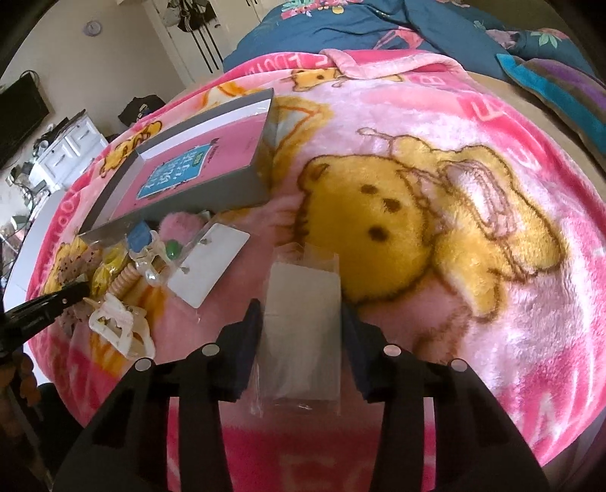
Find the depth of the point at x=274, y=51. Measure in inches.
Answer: around 15.8 inches
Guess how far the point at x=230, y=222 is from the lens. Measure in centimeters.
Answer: around 19.2 centimeters
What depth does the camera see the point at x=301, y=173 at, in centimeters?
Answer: around 20.7 centimeters
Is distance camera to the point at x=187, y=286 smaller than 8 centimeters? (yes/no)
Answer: no
